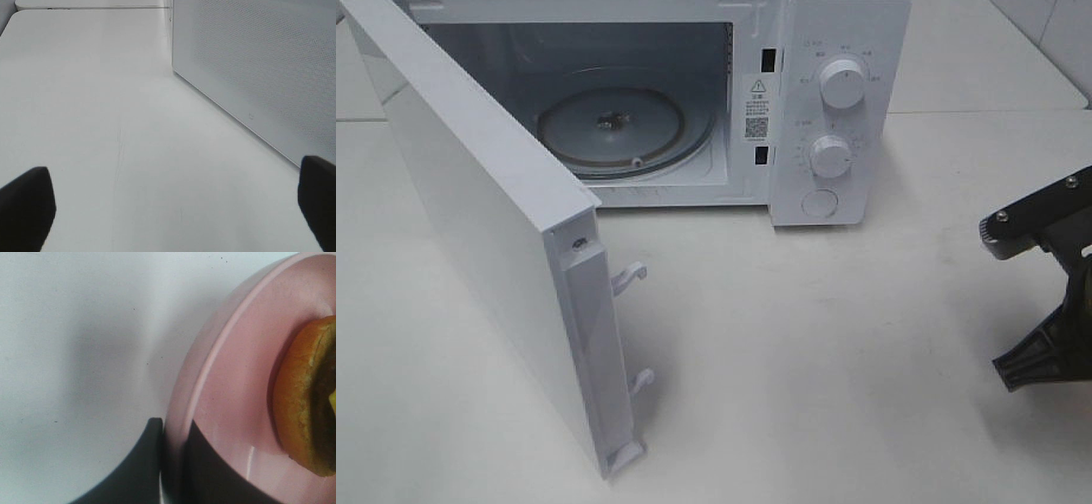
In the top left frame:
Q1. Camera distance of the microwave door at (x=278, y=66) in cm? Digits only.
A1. 34.9

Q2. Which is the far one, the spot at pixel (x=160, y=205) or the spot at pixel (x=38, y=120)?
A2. spot at pixel (x=38, y=120)

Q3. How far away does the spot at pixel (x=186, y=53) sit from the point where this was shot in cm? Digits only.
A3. 47.9

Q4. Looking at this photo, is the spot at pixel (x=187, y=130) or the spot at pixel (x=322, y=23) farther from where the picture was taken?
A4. spot at pixel (x=187, y=130)

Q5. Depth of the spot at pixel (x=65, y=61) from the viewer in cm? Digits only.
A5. 57.4

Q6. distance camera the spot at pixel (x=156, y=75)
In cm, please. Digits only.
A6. 54.8

